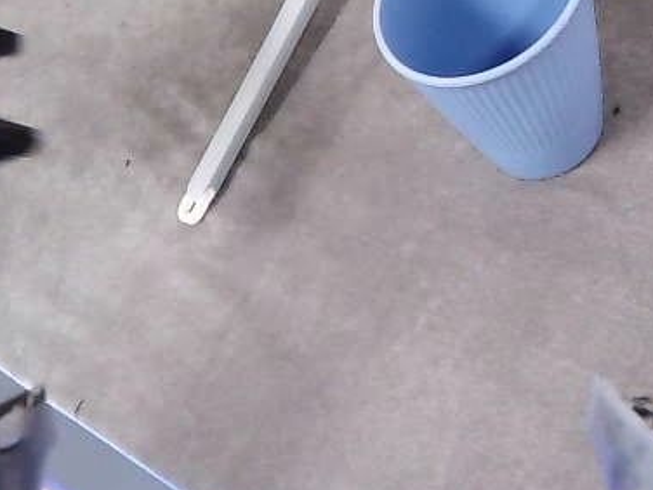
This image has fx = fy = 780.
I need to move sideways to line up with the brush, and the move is 4.3 cm to the left.
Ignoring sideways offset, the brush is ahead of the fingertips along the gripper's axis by 35.6 cm.
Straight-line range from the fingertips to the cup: 27.0 cm.
